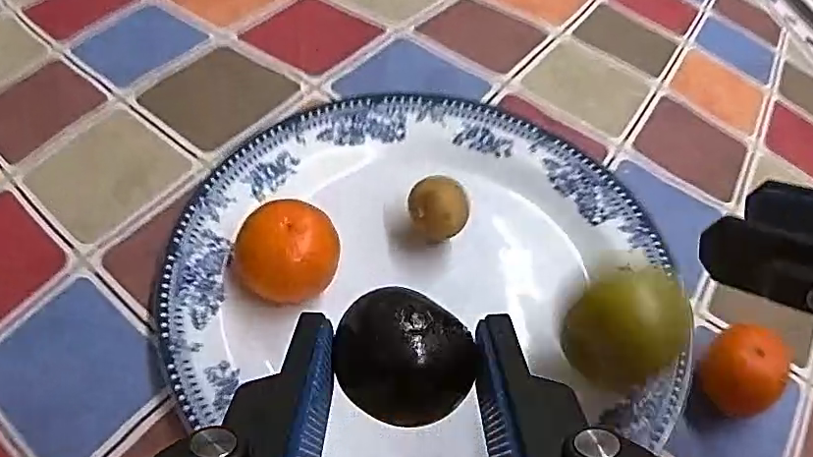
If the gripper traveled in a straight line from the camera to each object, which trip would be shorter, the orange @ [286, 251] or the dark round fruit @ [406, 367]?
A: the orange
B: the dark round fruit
B: the dark round fruit
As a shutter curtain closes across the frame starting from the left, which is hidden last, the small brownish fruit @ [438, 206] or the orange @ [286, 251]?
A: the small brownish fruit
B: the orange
A: the small brownish fruit
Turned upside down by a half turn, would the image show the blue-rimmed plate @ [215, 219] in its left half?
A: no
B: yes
A: no
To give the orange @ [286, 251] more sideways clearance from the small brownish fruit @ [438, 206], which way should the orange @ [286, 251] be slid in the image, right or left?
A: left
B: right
A: left
